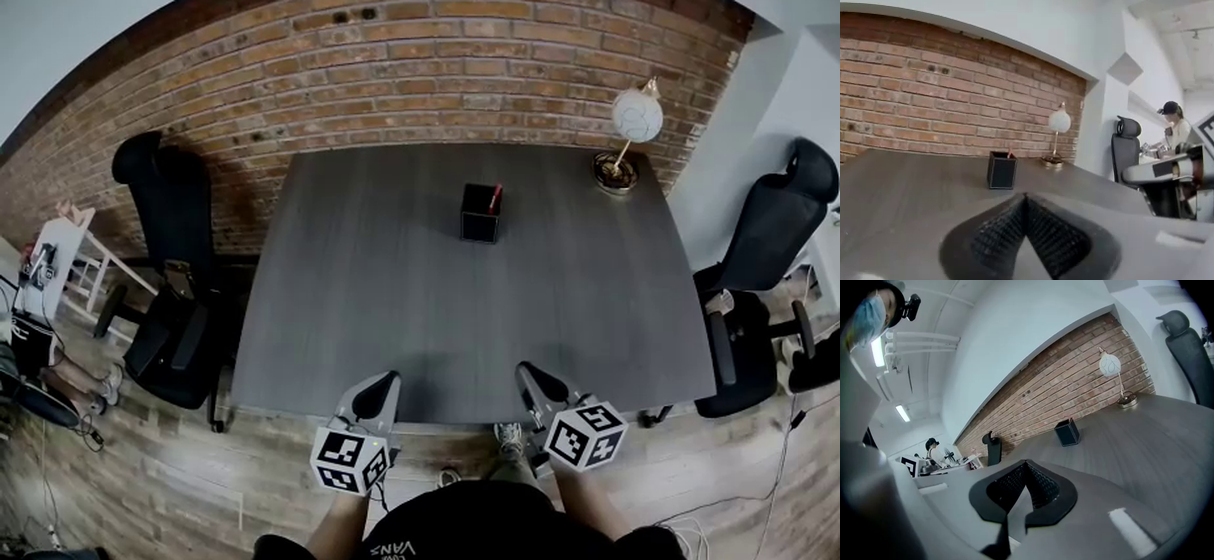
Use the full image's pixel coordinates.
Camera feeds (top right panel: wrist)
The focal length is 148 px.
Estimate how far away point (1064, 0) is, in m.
0.881
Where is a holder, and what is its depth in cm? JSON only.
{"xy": [1000, 168], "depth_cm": 48.9}
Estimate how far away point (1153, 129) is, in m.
2.194
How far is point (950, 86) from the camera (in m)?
0.730
